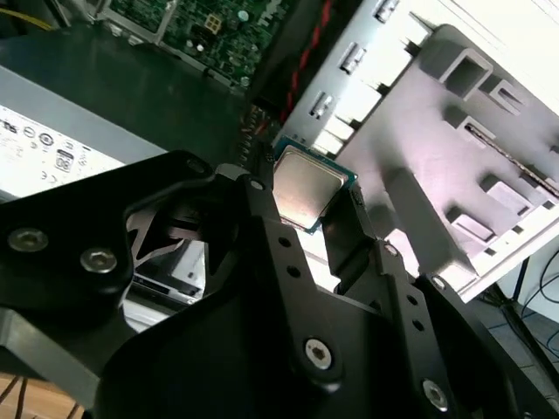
Quick one: depth of the spot at column 155, row 293? Use cm.
22.0

checking depth order, the spot at column 513, row 108 or the spot at column 355, row 69 nearer the camera?
spot at column 355, row 69

Need depth of the spot at column 491, row 144 from the camera. Use cm.
30.3

